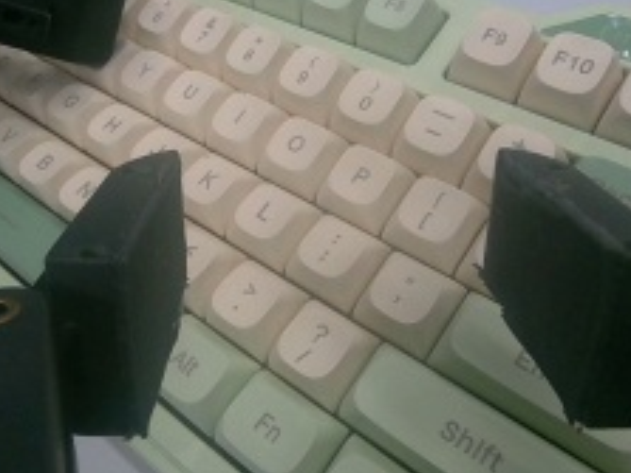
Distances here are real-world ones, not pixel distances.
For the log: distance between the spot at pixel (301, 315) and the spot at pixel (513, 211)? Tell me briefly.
About 55 mm apart.
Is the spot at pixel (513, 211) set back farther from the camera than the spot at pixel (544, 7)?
no
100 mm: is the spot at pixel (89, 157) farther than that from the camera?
yes
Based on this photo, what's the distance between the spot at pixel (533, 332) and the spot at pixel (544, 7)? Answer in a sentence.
It's about 150 mm.
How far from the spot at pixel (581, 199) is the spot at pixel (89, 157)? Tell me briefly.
136 mm or so.
